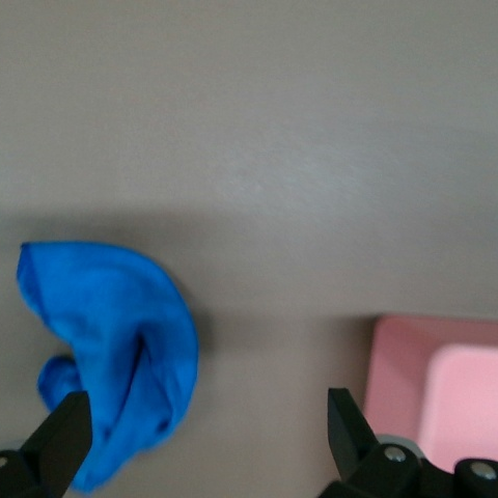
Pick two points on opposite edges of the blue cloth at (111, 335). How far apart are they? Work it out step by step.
Real size ≈ 15.5 cm
Edges: (94, 243), (134, 453)
Size in pixels = √((134 − 94)² + (453 − 243)²) = 214 px
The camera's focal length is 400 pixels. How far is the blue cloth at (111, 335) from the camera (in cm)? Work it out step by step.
Depth = focal length × real size / size in pixels = 400 × 15.5 / 214 = 29.0 cm
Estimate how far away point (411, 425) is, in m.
0.239
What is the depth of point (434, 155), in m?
0.307
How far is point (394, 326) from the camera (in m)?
0.285
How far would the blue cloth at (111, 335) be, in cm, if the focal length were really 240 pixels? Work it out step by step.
Depth = focal length × real size / size in pixels = 240 × 15.5 / 214 = 17.4 cm
